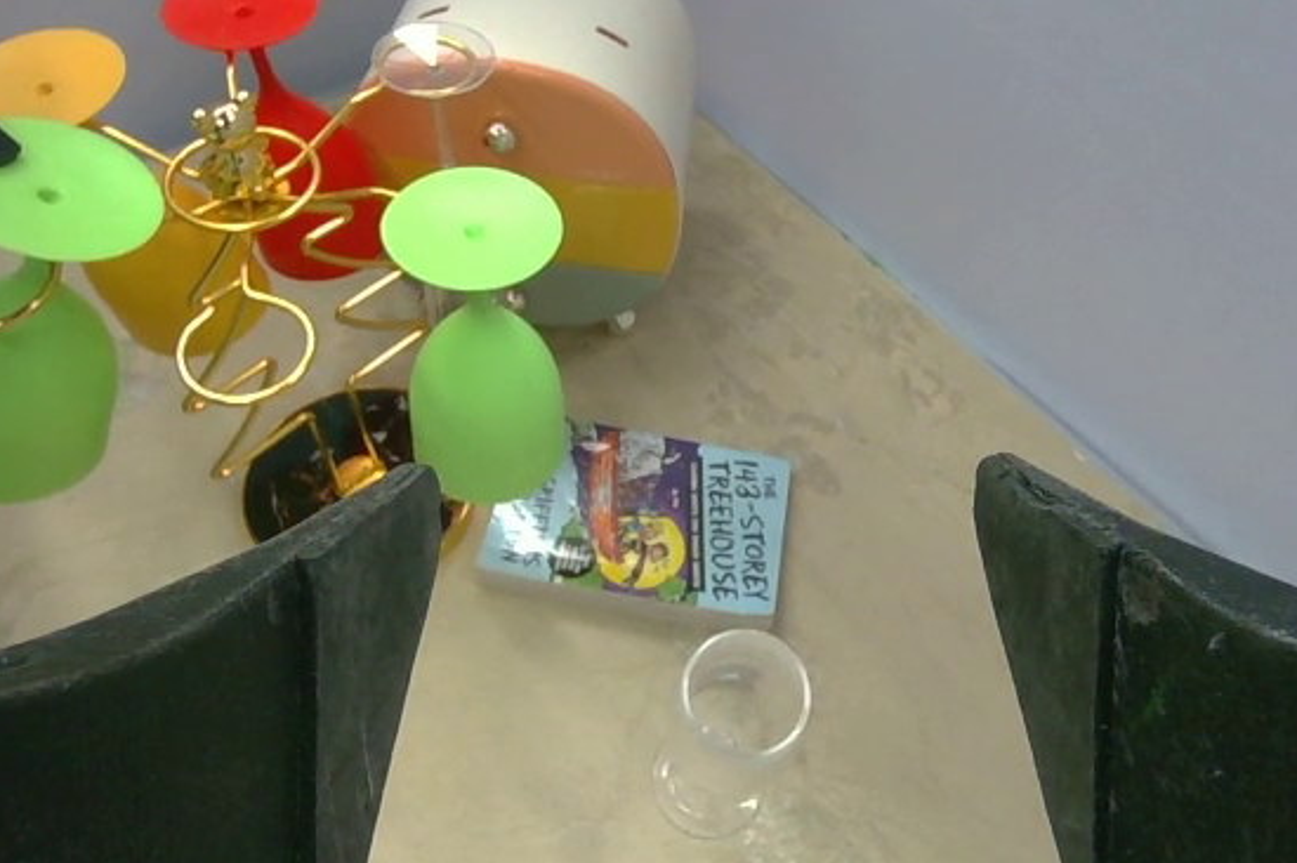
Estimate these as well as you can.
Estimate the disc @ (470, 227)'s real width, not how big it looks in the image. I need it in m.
approx. 0.08 m

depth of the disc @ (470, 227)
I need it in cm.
approx. 40 cm

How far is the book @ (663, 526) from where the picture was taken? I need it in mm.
approx. 636 mm

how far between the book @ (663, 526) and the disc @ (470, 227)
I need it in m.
approx. 0.30 m

